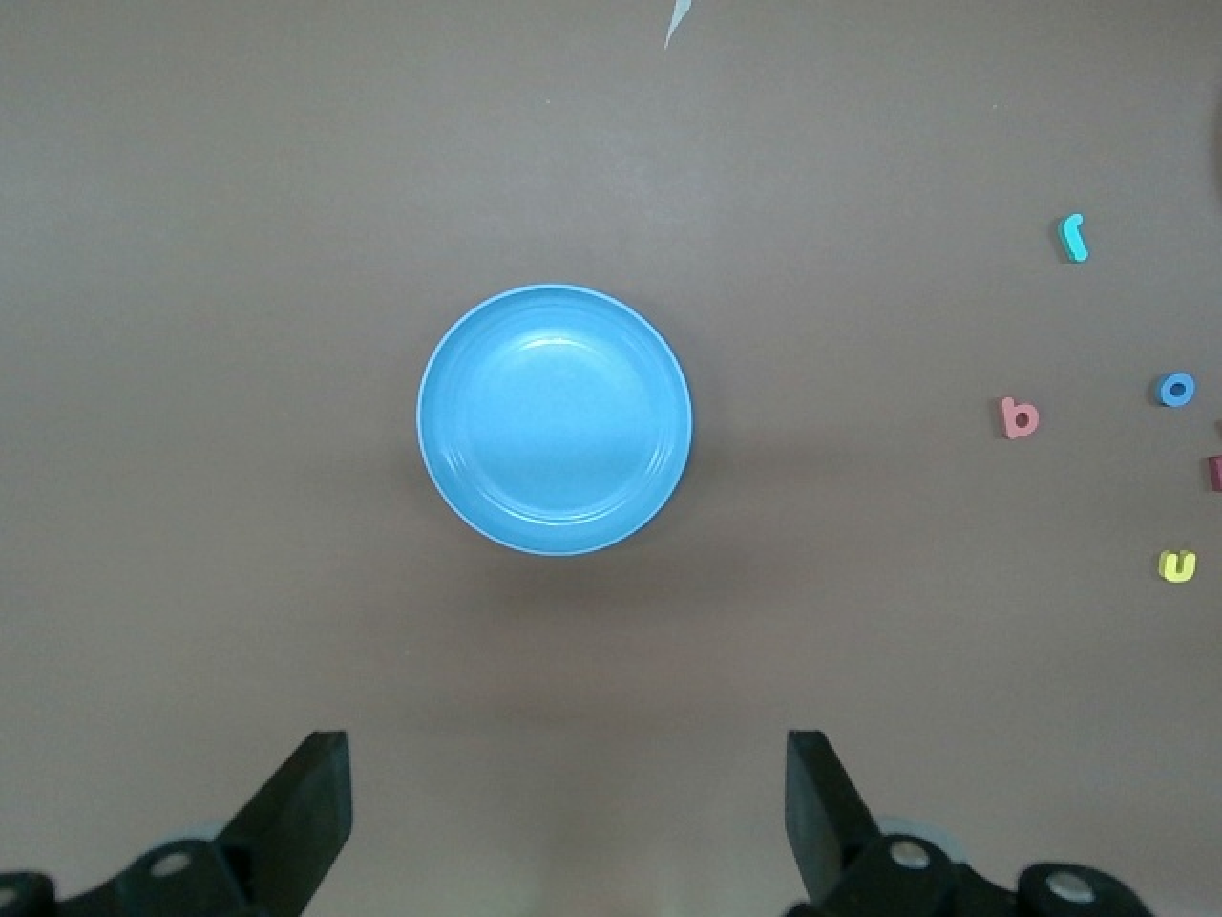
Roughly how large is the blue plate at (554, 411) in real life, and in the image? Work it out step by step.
Physical size ≈ 19.6 cm
Edge pixels: (457, 323), (650, 516)
Size in pixels = √((650 - 457)² + (516 - 323)²) = 273 px
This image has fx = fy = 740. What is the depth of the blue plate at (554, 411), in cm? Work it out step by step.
Depth = focal length · physical size / size in pixels = 740 · 19.6 / 273 = 53.1 cm
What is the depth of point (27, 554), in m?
0.57
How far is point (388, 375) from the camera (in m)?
0.55
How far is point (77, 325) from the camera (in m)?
0.54
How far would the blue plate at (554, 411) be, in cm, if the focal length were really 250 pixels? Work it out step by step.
Depth = focal length · physical size / size in pixels = 250 · 19.6 / 273 = 17.9 cm
